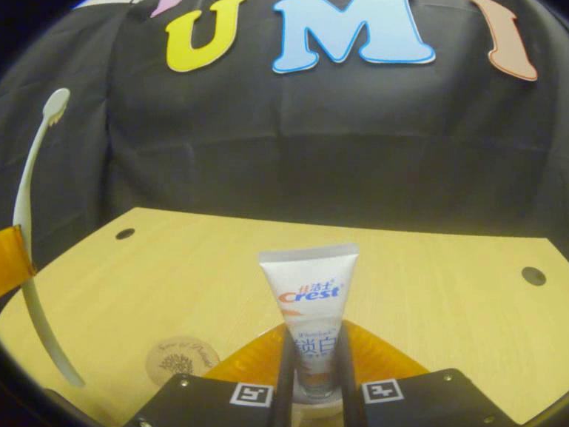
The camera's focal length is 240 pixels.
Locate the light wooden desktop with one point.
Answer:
column 431, row 294
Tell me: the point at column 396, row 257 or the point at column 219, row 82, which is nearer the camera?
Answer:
point at column 396, row 257
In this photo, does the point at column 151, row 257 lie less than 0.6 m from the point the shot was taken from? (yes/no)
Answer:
yes
